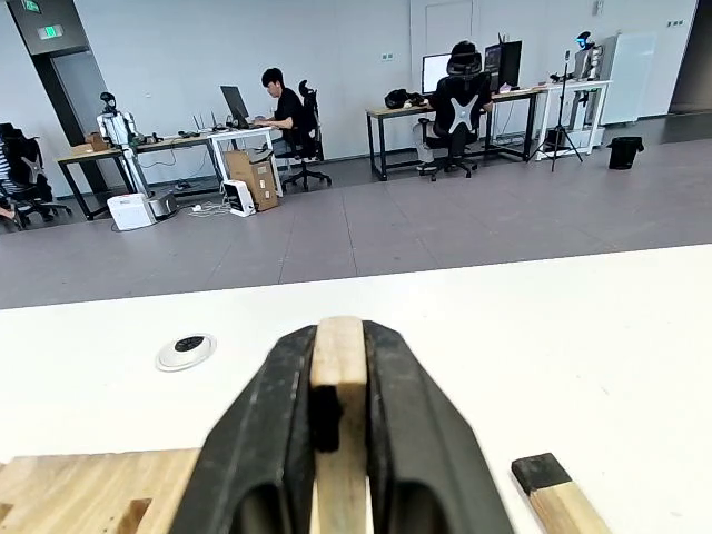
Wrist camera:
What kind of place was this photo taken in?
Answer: An office or robotics lab
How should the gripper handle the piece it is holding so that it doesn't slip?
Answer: Keep a firm, steady grip
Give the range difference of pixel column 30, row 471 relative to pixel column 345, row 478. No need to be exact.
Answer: 15 centimeters.
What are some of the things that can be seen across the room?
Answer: Desks, office chairs, monitors, people, a tripod, a black bin
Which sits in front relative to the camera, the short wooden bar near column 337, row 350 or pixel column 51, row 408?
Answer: The short wooden bar near column 337, row 350.
